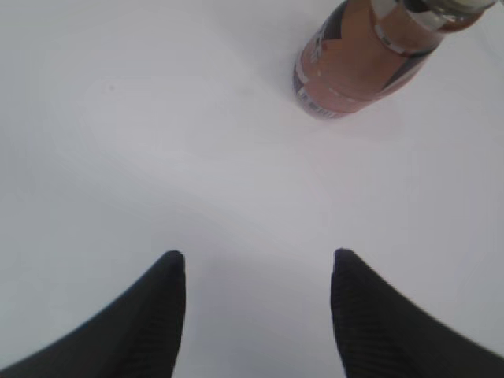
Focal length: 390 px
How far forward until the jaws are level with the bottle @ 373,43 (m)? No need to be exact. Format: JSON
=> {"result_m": 0.09}
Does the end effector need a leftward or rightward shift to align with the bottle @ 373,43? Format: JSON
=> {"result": "right"}
